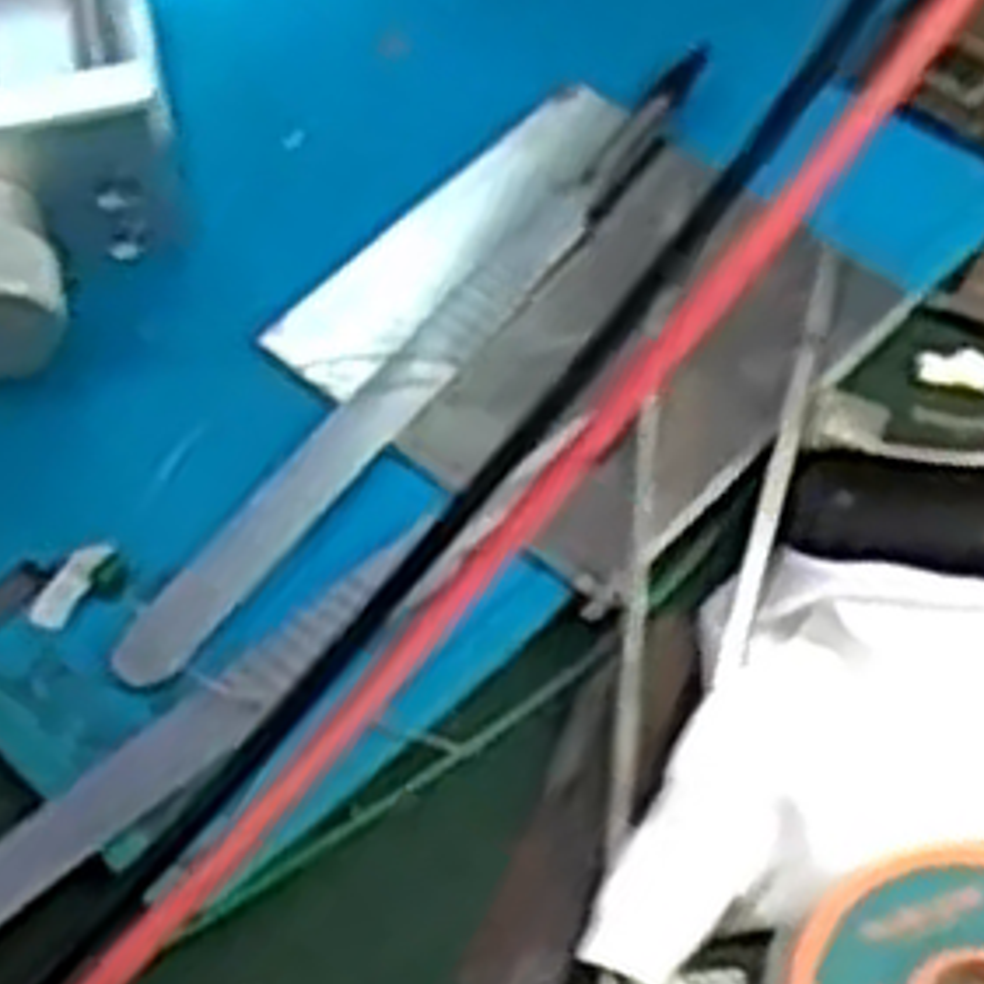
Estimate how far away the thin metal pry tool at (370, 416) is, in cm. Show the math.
Edge pixels: (697, 48), (111, 675)
True size parallel to the image plane ≈ 12.0 cm
Size in pixels = √((697 − 111)² + (675 − 48)²) = 858 px
Focal length ≈ 2370 px
Depth = focal length × true size ÷ size in pixels = 2370 × 12.0 ÷ 858 = 33.1 cm
